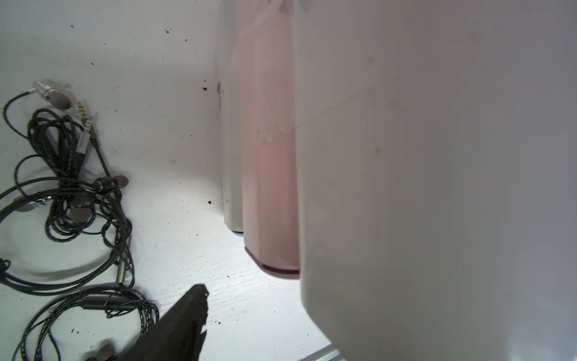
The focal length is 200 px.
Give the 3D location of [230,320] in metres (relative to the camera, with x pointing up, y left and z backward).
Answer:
(-0.148, 0.060, -0.224)

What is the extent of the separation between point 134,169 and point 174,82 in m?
0.090

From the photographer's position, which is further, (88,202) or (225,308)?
(225,308)

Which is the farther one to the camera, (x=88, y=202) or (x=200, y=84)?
(x=200, y=84)

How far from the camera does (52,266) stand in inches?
6.42

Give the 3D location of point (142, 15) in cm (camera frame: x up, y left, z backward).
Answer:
(14.8, 13.8, -19.5)

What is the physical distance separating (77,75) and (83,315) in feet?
0.626

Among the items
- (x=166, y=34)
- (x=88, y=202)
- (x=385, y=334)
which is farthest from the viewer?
(x=166, y=34)

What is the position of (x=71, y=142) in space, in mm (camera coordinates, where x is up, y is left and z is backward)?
(27, 175, -166)

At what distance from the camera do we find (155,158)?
0.645 ft

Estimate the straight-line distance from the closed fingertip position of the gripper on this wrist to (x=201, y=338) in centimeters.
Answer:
4.1

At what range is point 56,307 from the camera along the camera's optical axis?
0.163 m

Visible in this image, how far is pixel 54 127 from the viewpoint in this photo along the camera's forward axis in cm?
16.4

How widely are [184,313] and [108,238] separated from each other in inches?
6.22

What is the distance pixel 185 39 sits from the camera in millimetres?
212

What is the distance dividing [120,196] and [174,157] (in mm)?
55

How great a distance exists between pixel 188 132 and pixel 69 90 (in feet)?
0.310

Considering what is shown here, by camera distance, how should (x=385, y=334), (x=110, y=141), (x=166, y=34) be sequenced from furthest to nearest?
1. (x=166, y=34)
2. (x=110, y=141)
3. (x=385, y=334)

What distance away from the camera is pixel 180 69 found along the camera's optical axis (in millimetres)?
208

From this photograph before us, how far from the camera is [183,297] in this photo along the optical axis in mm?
83

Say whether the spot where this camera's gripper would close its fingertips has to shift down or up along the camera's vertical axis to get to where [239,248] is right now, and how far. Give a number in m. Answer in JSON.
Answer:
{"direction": "down", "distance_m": 0.024}

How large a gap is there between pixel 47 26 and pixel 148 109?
89 mm

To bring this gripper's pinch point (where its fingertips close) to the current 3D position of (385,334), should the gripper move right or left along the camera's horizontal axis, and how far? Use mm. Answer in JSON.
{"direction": "right", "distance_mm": 26}

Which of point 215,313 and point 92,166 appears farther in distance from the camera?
point 215,313

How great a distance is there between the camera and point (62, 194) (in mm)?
156

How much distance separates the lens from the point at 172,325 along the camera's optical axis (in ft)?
0.226

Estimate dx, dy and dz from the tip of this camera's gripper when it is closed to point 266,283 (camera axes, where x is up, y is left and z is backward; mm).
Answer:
(-68, 22, -148)
